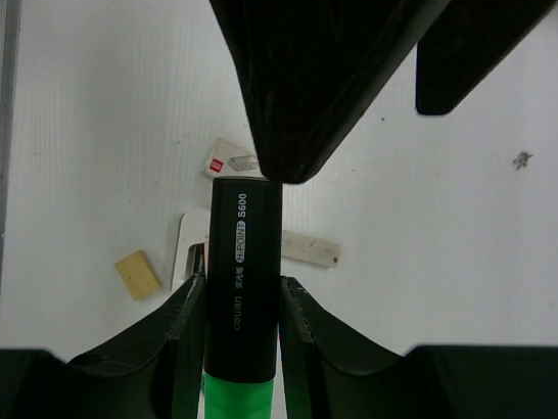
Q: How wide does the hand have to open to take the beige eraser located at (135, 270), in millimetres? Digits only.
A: 22
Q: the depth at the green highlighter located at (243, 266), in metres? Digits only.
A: 0.135
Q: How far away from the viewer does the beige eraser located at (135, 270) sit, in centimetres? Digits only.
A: 29.6
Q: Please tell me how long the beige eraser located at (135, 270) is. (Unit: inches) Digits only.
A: 1.3
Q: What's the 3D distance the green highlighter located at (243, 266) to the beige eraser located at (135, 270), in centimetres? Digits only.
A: 18.0
